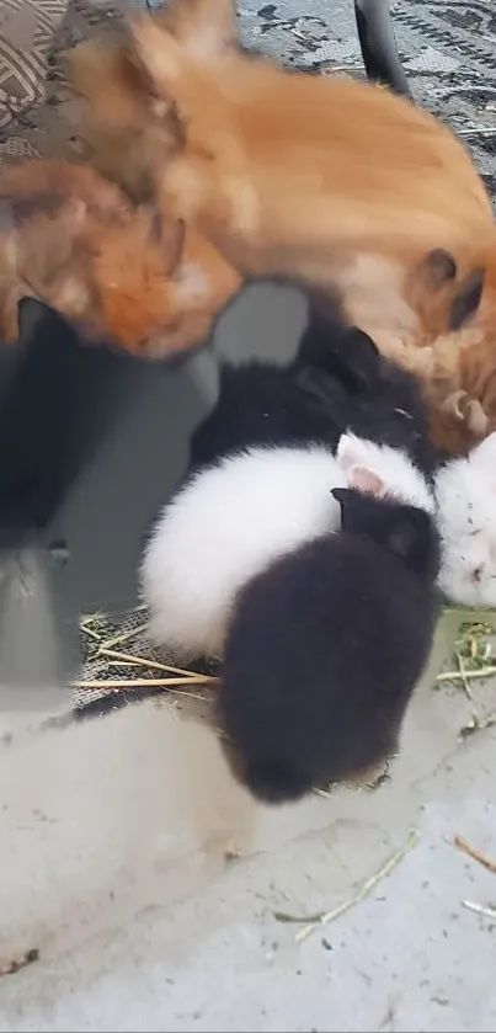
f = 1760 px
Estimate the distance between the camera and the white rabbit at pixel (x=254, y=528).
0.792 m.
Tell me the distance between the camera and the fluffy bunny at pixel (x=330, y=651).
0.726 m.
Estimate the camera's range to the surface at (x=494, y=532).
0.830 m.
